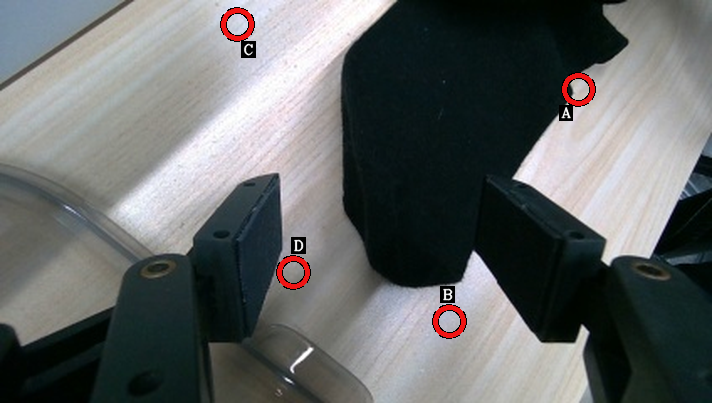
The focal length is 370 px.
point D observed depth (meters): 0.117
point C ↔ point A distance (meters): 0.152
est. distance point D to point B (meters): 0.059
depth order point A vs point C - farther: point A
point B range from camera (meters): 0.131
